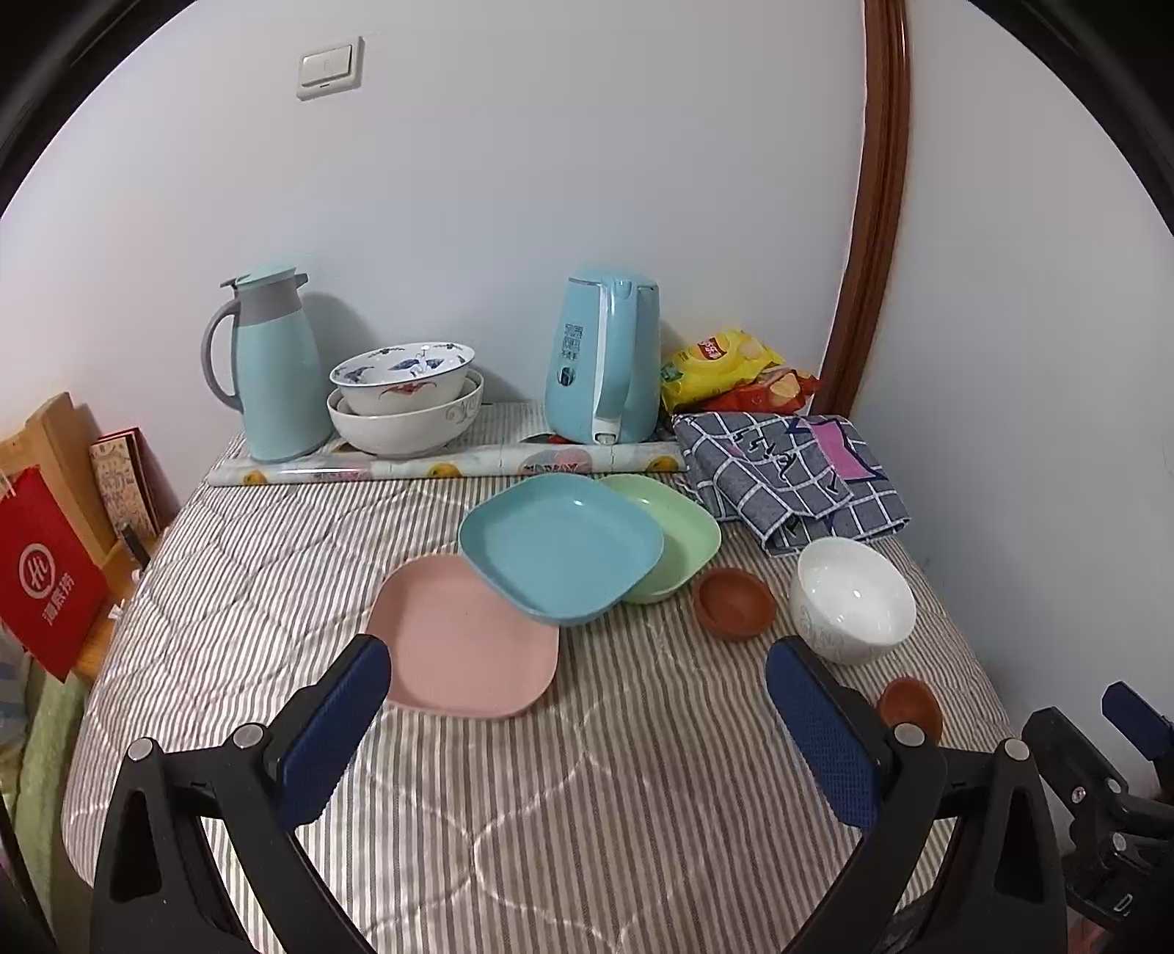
Looking at the blue kettle at column 605, row 362, how wide is it?
[1] 5.1 inches [2] 2.8 inches
[1] 5.1 inches

Would you say the blue kettle at column 605, row 362 or the pink plate at column 467, row 654 is farther from the camera?
[1] the blue kettle [2] the pink plate
[1] the blue kettle

Range to the blue plate at column 560, row 544?
[1] 31.7 inches [2] 14.7 inches
[2] 14.7 inches

What's the as-the-crow-flies distance from the blue kettle at column 605, row 362 to the green plate at column 690, row 531?
[1] 14.5 inches [2] 7.4 inches
[2] 7.4 inches

Find the distance between the pink plate at column 467, row 654 and the blue plate at column 560, row 544.
[1] 17.9 inches [2] 9.1 inches [3] 4.6 inches [4] 35.3 inches
[3] 4.6 inches

